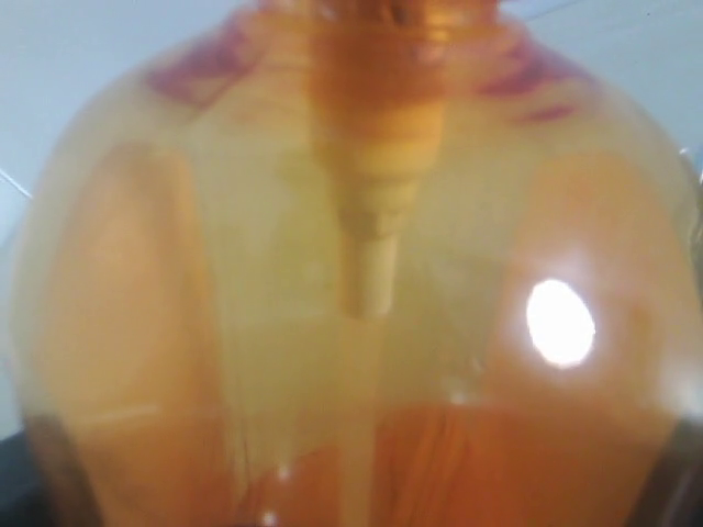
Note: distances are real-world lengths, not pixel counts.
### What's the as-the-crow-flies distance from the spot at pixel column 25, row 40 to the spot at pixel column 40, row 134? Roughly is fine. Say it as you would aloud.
Eleven centimetres.

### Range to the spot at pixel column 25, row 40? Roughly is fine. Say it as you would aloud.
Forty-eight centimetres.

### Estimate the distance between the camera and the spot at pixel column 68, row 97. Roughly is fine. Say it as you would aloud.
Fifty-three centimetres.

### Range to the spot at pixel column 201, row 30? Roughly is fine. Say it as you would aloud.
Forty-seven centimetres.

